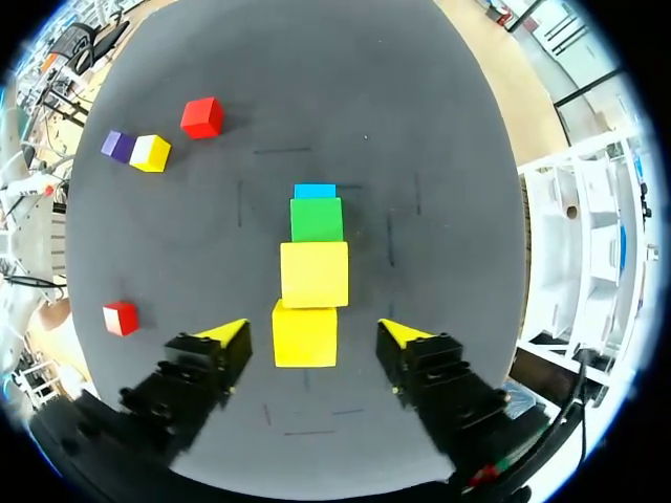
Distance from camera: which is greater, the blue cube at pixel (312, 191) or the green cube at pixel (316, 219)? blue cube
Depth estimate for the spot at pixel (484, 309), please. In centimetres, please. Number only. 20
the depth at the spot at pixel (489, 212) in centimetres? Number only. 20
From this vantage point, how far off is the spot at pixel (409, 376) in centimetres? Number only. 7
What's the as-the-crow-flies distance from the blue cube at pixel (312, 191) to the green cube at pixel (316, 219) in centimetres? Number only. 4
Does the spot at pixel (174, 91) sit beyond the 40 cm mark from the camera? (Y/N) N
What distance is the spot at pixel (433, 307) from the camera at in centimetres? Number only. 19
